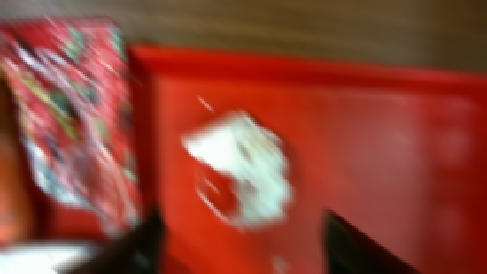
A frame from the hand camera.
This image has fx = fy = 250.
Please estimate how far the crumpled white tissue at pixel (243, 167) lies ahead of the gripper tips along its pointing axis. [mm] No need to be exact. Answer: 53 mm
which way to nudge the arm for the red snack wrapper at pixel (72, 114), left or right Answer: left
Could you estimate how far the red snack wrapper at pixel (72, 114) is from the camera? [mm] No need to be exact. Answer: 132 mm
